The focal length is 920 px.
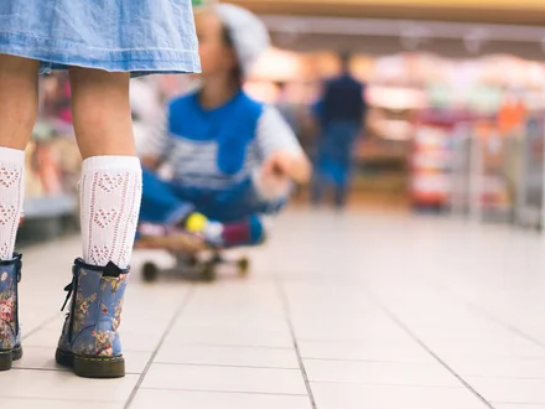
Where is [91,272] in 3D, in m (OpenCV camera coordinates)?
(-0.31, 0.12, 1.55)

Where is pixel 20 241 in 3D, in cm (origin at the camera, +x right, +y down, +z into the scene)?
(-123, 18, 443)

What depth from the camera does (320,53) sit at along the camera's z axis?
40.6 feet

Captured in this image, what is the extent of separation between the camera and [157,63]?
152 centimetres

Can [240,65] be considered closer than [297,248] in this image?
Yes

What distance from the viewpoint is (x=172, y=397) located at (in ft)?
4.66

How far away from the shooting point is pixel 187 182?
324cm

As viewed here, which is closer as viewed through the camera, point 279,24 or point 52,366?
point 52,366

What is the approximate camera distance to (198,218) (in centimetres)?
313

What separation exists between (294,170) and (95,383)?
58.5 inches

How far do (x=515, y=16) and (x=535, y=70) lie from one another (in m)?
1.40

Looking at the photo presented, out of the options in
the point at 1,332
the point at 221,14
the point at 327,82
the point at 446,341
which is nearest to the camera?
the point at 1,332

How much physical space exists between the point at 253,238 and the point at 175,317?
95cm

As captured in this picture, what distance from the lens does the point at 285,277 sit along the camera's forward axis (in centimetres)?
338

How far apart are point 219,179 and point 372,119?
933cm

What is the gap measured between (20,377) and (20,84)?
1.60 feet

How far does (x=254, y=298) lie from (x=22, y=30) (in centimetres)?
145

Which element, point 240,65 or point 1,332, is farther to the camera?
point 240,65

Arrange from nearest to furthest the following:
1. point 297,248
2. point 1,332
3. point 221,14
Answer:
point 1,332, point 221,14, point 297,248

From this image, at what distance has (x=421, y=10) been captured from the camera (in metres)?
10.9

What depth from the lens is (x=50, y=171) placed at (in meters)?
4.41

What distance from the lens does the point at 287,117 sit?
1118cm

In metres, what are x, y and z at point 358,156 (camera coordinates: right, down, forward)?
(1.15, -0.63, 12.26)
